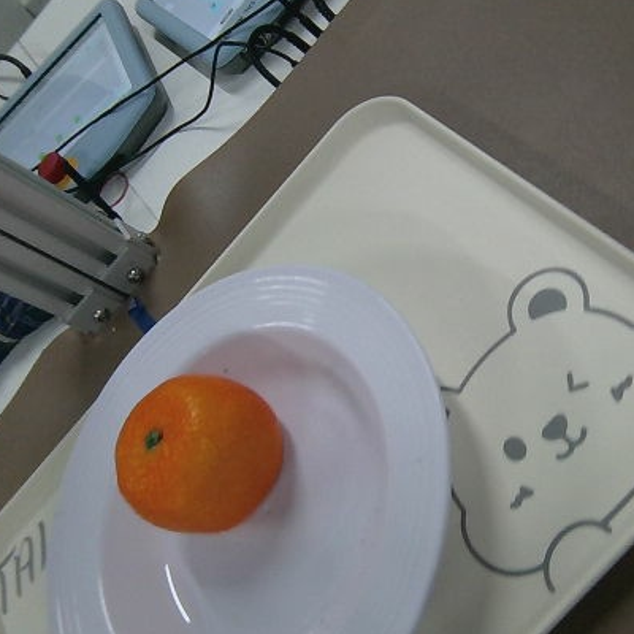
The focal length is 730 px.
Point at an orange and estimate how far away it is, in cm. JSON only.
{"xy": [198, 446], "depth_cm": 31.3}
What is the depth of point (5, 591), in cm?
41.5
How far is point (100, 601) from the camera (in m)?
0.361
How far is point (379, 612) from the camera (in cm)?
27.7
